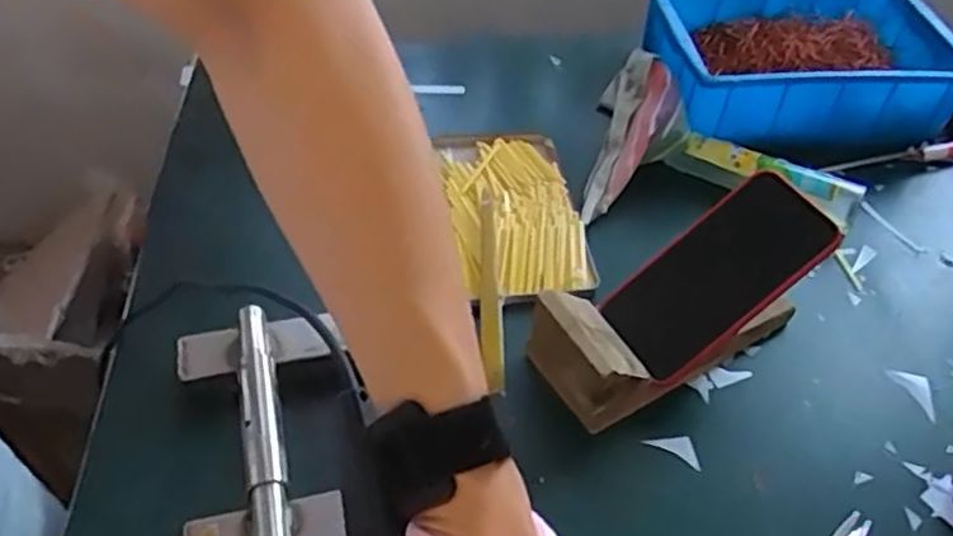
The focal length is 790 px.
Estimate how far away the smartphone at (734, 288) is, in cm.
56.0
